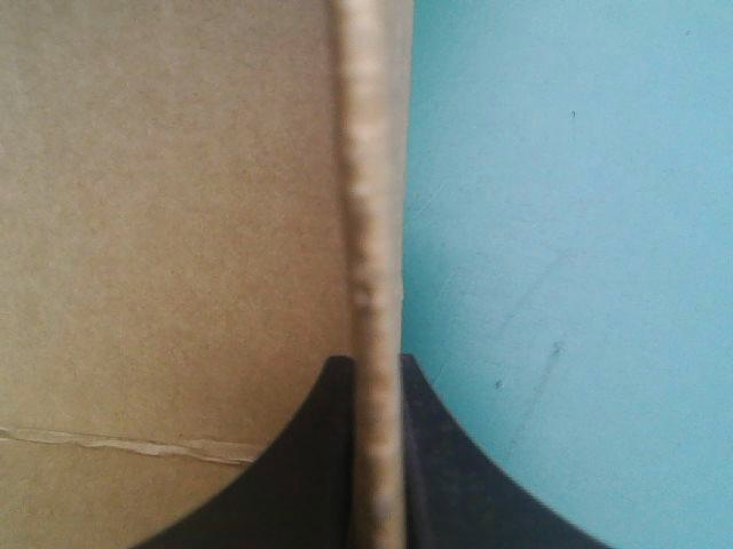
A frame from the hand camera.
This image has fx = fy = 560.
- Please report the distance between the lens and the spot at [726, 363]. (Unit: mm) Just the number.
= 316
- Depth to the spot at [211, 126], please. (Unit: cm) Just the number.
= 17.1
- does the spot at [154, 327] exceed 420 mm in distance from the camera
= no
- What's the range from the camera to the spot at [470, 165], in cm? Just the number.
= 36.2
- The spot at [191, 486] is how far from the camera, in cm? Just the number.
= 18.9
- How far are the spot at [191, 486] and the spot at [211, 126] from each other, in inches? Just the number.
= 4.6
